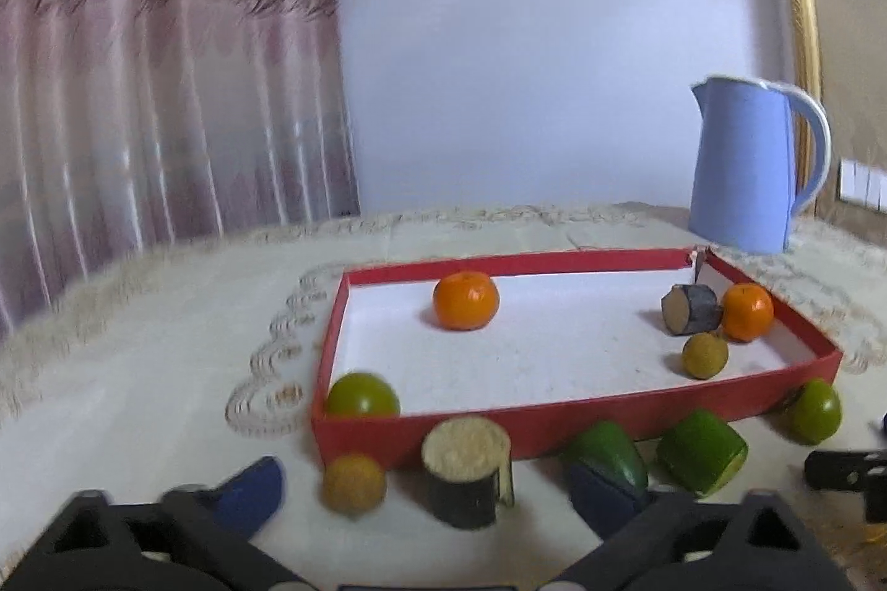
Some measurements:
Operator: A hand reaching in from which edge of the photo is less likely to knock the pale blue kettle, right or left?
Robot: Left
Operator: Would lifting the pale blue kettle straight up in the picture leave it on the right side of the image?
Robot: Yes
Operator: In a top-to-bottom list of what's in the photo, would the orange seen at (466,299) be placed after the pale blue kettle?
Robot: Yes
